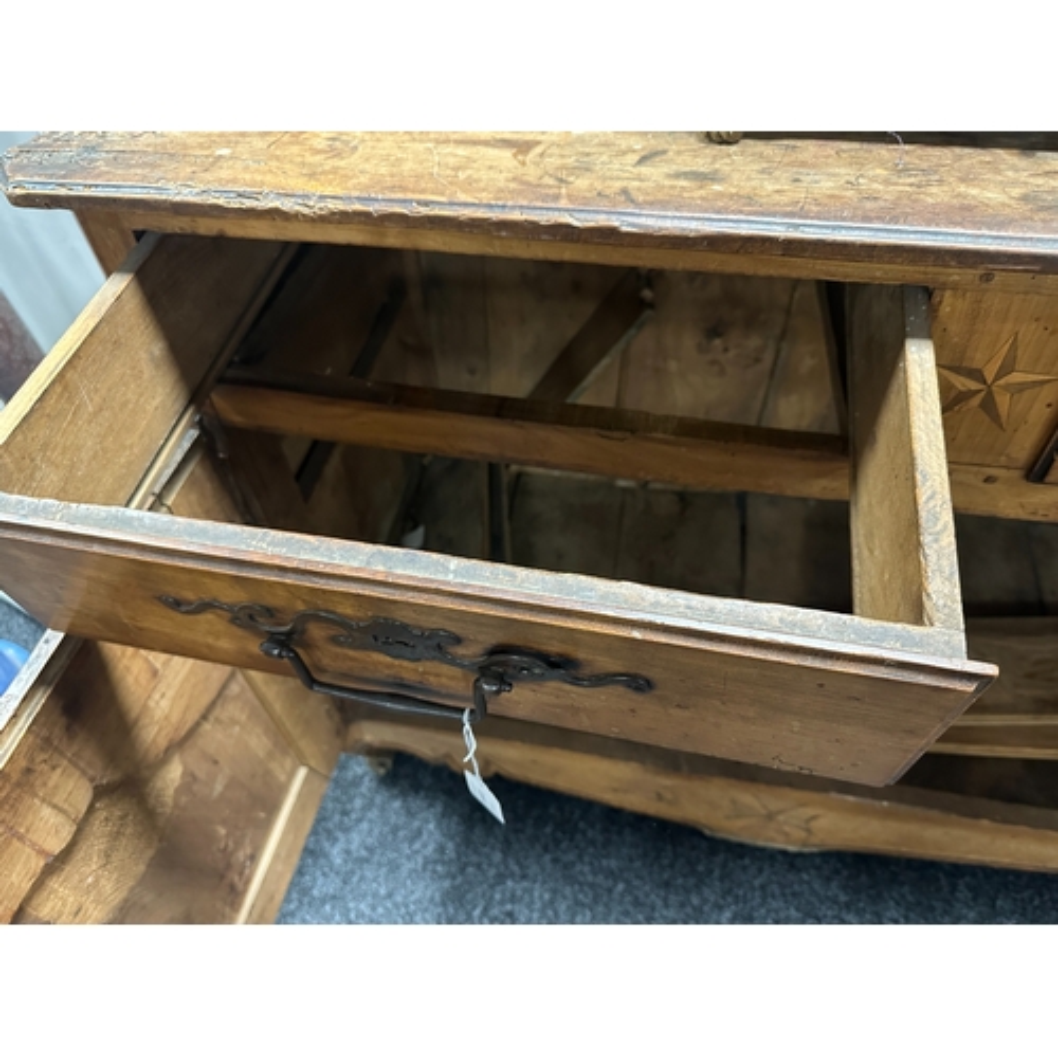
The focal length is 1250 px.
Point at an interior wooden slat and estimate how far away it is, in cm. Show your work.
Location: (538, 432)
Opposite edges: (214, 394), (843, 470)
Span in the image = √((843 − 214)² + (470 − 394)²) = 634 px
Physical span ≈ 42.7 cm
Distance from the camera = focal length × physical span ÷ span in the image = 1250 × 42.7 ÷ 634 = 84.2 cm
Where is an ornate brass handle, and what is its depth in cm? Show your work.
Location: (405, 646)
Opposite edges: (159, 599), (646, 692)
Span in the image = √((646 − 159)² + (692 − 599)²) = 496 px
Physical span ≈ 25.9 cm
Distance from the camera = focal length × physical span ÷ span in the image = 1250 × 25.9 ÷ 496 = 65.3 cm
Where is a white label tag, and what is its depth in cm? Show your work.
Location: (475, 773)
Opposite edges: (464, 712), (500, 822)
Span in the image = √((500 − 464)² + (822 − 712)²) = 116 px
Physical span ≈ 6.8 cm
Distance from the camera = focal length × physical span ÷ span in the image = 1250 × 6.8 ÷ 116 = 73.3 cm
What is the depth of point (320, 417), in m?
0.852
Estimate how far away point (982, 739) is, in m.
0.940
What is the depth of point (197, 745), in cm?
95.3
